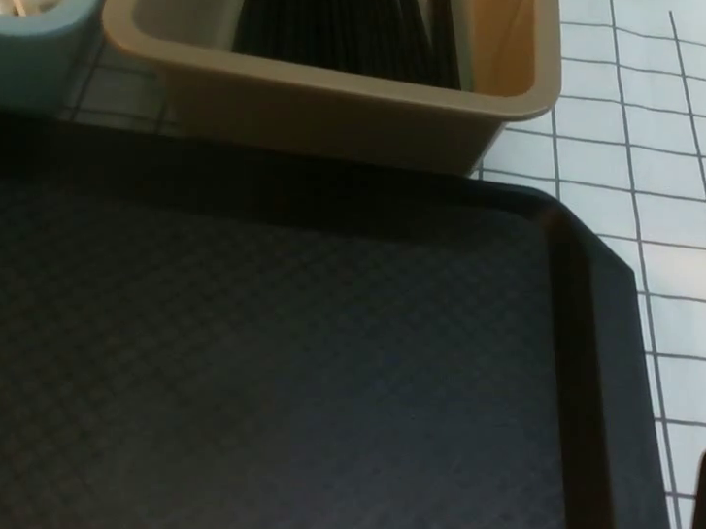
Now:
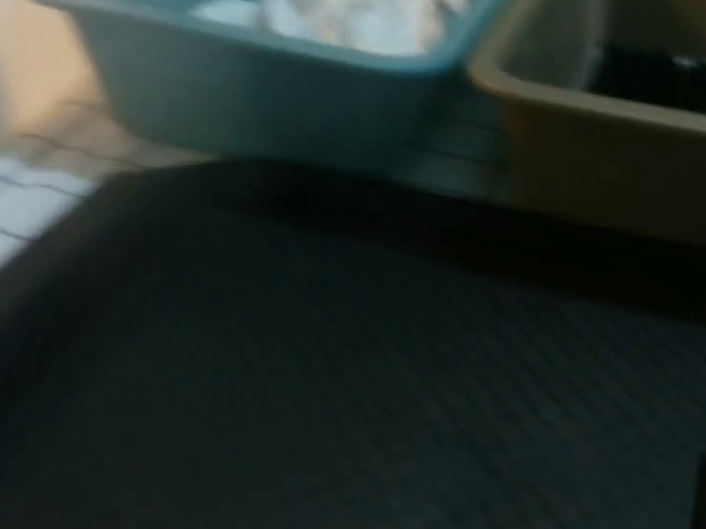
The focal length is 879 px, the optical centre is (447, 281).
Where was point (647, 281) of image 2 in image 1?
[308, 196]
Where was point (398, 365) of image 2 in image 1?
[92, 314]
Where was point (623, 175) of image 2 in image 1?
[273, 116]
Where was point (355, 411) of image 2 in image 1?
[58, 365]
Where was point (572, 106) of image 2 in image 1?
[213, 73]
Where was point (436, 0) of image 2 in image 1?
out of view
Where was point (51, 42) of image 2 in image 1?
out of view
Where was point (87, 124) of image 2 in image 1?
out of view
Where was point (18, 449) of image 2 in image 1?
out of view
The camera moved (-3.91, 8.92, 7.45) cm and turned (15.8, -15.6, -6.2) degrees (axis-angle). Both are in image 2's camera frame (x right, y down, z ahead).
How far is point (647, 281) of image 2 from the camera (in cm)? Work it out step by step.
In image 1: (308, 196)
Lens distortion: small
With the camera's turn undone = (308, 196) rotated by (-15.8, 15.6, 6.2) degrees = (546, 440)
Shift in y = 440 − 281 = 159 px
Pixels from centre = 440 − 281 = 159 px
Depth = (focal length × move down − pixels from centre × move ahead) ÷ shift = (879 × 8.92 − 159 × 7.45) ÷ 159 = (7840.68 − 1184.55) ÷ 159 = 6656.13 ÷ 159 = 41.9 cm
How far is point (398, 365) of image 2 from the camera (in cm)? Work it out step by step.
In image 1: (92, 314)
Lens distortion: small
With the camera's turn undone = (92, 314) rotated by (-15.8, 15.6, 6.2) degrees = (326, 530)
Shift in y = 530 − 365 = 165 px
Pixels from centre = 530 − 281 = 249 px
Depth = (focal length × move down − pixels from centre × move ahead) ÷ shift = (879 × 8.92 − 249 × 7.45) ÷ 165 = (7840.68 − 1855.05) ÷ 165 = 5985.63 ÷ 165 = 36.3 cm
